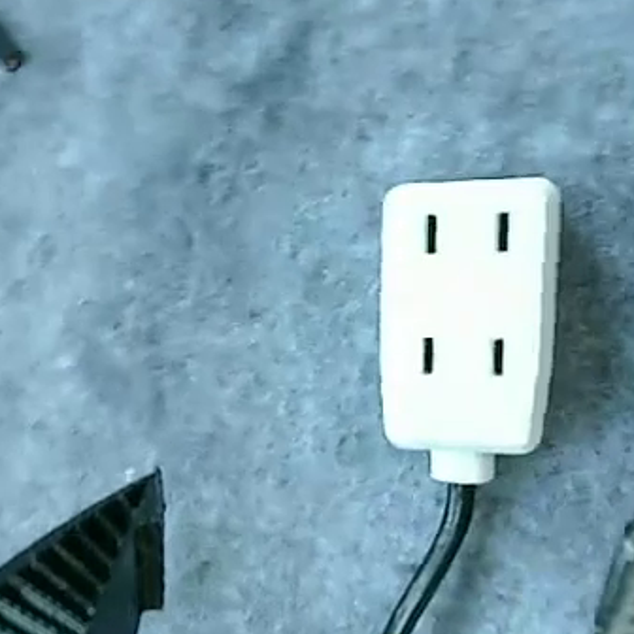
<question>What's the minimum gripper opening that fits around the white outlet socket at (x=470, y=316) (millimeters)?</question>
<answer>Somewhere near 28 millimeters.</answer>
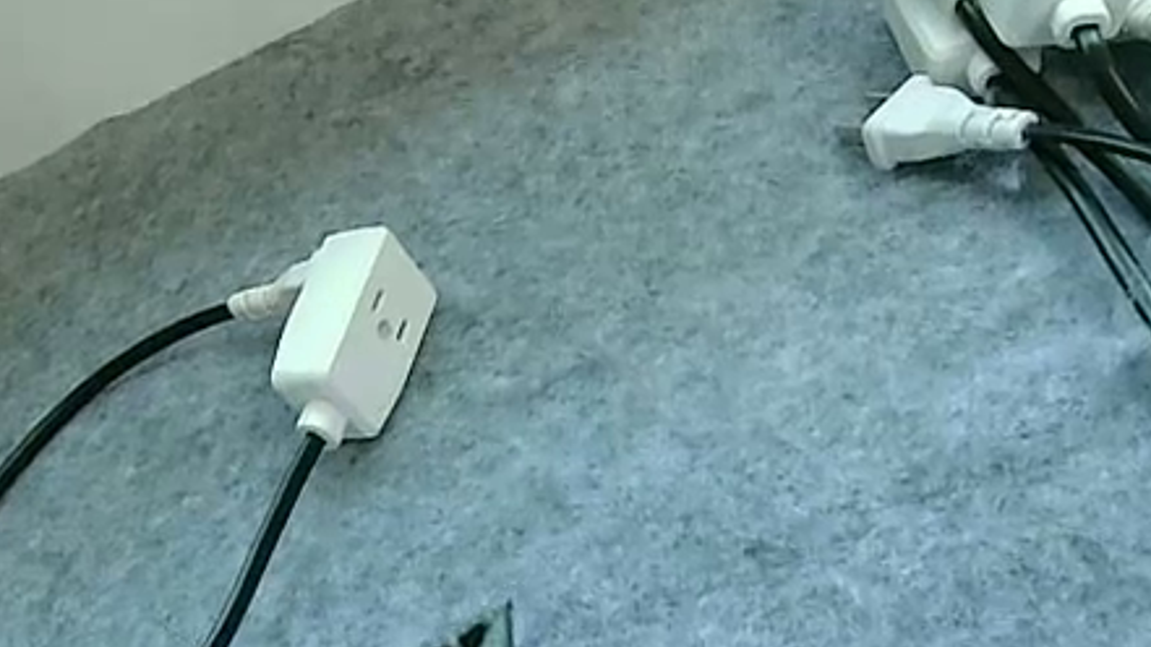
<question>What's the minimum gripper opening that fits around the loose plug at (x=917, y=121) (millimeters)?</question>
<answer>Somewhere near 19 millimeters.</answer>
